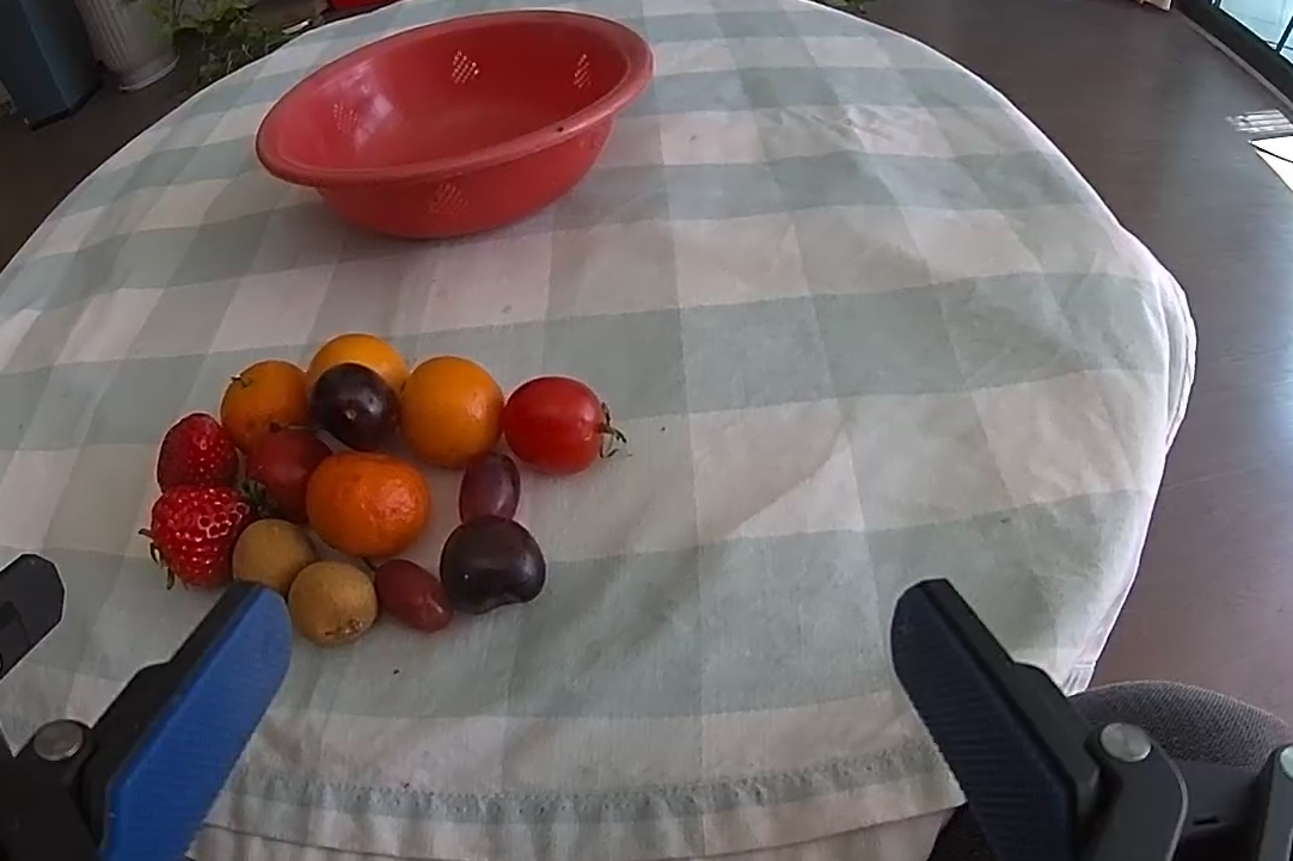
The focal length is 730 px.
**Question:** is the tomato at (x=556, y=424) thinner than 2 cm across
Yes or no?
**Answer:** No

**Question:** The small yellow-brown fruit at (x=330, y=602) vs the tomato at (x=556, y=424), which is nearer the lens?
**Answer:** small yellow-brown fruit

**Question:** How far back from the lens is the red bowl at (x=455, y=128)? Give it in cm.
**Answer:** 40.5

